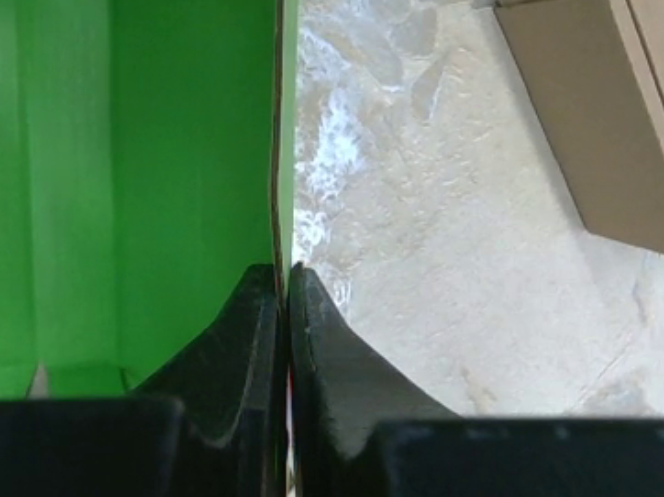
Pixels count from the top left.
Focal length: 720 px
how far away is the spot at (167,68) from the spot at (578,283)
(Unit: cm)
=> 17.5 cm
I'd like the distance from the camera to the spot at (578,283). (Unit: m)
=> 0.274 m
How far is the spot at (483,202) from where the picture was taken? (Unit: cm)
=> 25.0 cm
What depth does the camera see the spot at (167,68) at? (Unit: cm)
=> 17.2 cm
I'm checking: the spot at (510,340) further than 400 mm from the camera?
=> no
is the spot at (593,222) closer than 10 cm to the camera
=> no
